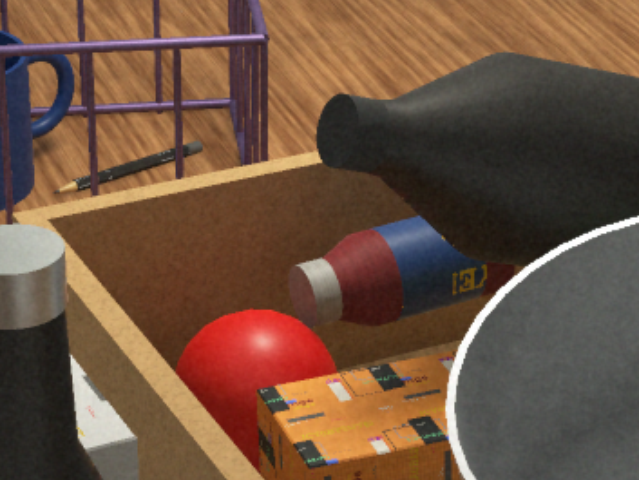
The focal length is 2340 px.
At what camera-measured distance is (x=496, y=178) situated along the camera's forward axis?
3.082 ft

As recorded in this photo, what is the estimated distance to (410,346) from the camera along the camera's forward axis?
1.184 metres

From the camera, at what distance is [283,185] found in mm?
1108

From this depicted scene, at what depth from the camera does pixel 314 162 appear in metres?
1.112

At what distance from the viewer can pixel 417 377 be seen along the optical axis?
0.964 metres

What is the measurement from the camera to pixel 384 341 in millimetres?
1175

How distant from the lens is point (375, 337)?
3.844ft

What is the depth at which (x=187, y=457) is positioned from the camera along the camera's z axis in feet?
2.977

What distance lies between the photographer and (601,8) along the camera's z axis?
160.6 cm

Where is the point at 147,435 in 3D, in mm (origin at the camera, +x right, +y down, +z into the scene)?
(-70, 79, 948)
